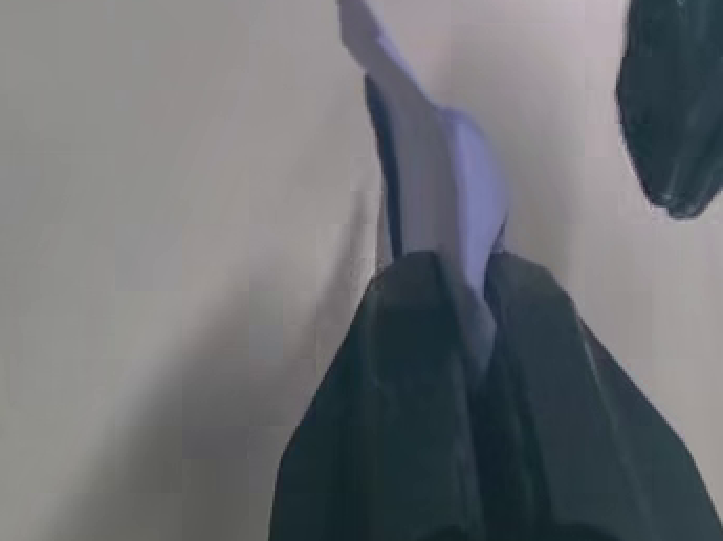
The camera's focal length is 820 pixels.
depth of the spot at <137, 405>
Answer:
Approximately 6.1 inches.
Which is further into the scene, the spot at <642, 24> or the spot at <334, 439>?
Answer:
The spot at <642, 24>.
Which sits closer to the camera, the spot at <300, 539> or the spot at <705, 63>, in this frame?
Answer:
The spot at <300, 539>.
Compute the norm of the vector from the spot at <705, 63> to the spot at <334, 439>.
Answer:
Approximately 4.5 inches.
